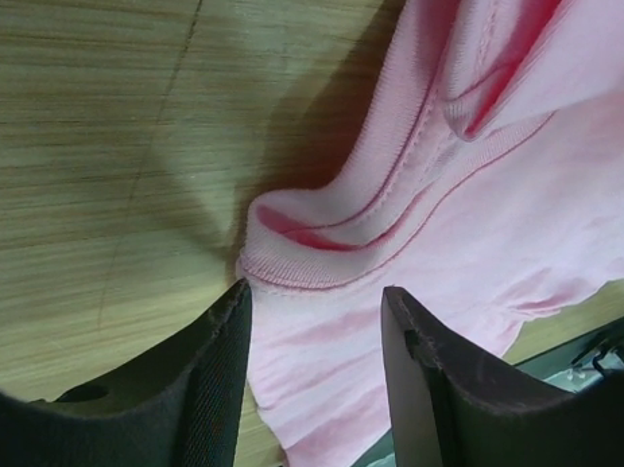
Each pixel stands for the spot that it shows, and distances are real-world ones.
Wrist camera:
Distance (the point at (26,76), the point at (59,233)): 3.9 centimetres.
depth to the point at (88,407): 6.7 centimetres.
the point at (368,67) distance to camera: 11.7 centimetres.
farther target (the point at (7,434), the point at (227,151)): The point at (227,151).
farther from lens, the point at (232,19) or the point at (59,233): The point at (59,233).
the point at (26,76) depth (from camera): 8.4 centimetres.
